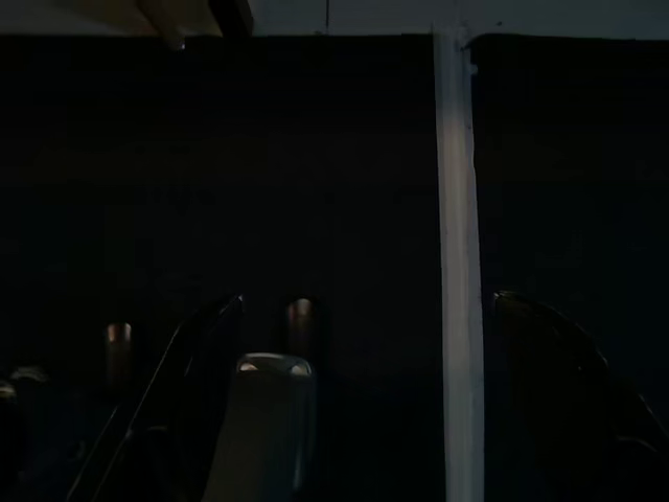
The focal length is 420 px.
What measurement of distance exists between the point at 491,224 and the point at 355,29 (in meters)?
0.38

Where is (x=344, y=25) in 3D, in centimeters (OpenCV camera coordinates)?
(1.7, -34.3, 66.8)

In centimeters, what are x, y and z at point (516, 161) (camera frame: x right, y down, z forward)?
(28.9, -12.1, 65.2)

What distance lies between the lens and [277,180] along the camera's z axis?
0.65 metres

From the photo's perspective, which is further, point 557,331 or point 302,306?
point 302,306

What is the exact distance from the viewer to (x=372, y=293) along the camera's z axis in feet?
2.11

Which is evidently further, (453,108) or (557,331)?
(453,108)

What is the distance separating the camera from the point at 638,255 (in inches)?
25.34

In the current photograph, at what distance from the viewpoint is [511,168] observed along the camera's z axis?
2.136ft

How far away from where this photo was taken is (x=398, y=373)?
637 millimetres

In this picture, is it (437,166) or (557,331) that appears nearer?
(557,331)

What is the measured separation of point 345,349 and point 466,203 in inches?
11.68

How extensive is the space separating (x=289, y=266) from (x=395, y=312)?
18.1 cm

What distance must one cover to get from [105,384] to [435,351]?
0.52 meters

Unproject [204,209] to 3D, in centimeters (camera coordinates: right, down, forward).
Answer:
(-20.5, -4.5, 65.2)

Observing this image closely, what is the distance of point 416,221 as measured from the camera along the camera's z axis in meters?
0.65

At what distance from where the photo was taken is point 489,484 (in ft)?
2.06

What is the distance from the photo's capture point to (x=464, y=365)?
637 mm

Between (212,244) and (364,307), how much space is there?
0.26 meters

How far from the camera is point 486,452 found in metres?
0.63

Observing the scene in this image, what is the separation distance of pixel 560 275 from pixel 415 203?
25.4 centimetres
